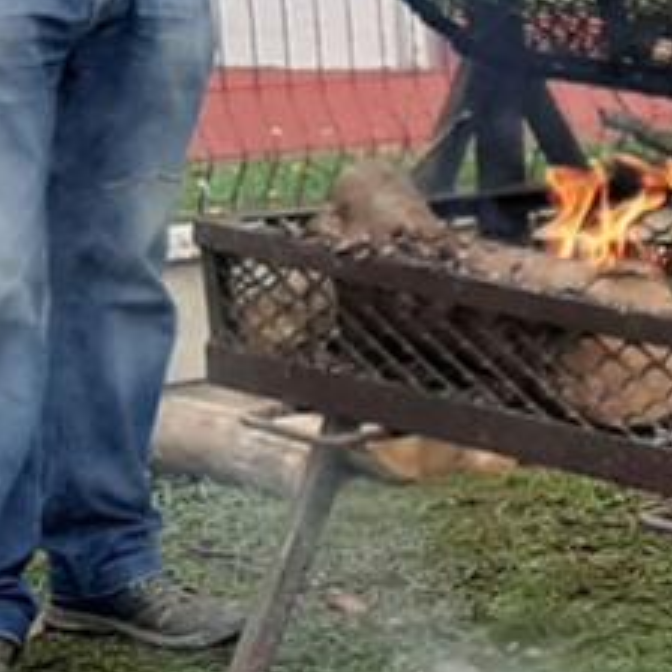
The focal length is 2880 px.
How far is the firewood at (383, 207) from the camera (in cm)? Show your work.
Opposite edges: (316, 217), (449, 232)
Physical size ≈ 16.9 cm
Size in the image = √((449 − 316)² + (232 − 217)²) = 134 px
Depth = focal length × physical size / size in the image = 2880 × 16.9 / 134 = 363.2 cm
